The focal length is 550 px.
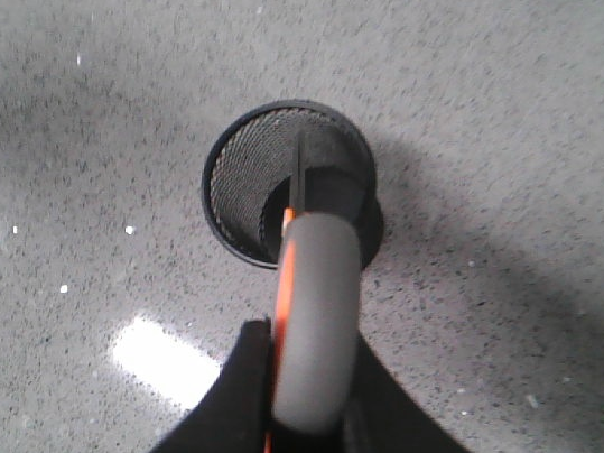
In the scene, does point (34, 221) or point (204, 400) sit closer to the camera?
point (204, 400)

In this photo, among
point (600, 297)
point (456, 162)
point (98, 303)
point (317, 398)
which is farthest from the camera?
point (98, 303)

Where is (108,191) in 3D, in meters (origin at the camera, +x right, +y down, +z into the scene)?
(-0.141, -0.026, 0.400)

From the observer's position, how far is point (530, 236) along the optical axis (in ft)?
1.09

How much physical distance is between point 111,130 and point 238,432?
377 millimetres

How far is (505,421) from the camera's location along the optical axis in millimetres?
312

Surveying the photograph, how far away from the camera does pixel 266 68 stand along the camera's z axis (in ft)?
1.31

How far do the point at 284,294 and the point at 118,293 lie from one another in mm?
319

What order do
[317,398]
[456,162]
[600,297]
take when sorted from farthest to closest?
1. [456,162]
2. [600,297]
3. [317,398]

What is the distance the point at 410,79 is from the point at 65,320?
0.29 metres

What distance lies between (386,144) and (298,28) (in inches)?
4.49

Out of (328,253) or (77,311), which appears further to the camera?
(77,311)

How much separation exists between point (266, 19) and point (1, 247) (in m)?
0.26

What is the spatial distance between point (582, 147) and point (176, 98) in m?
0.28

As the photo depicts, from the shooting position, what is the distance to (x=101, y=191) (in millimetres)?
401

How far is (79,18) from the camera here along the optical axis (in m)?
0.45

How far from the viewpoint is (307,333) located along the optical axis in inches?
3.08

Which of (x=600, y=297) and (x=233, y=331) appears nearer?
(x=600, y=297)

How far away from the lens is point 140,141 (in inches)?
15.93

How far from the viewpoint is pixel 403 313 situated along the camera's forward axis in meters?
0.34

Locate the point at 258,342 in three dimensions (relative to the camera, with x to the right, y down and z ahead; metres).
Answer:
(-0.008, 0.021, 0.102)

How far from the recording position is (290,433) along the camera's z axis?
0.08m

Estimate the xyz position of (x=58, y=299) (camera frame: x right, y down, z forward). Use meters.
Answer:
(-0.169, 0.051, 0.386)
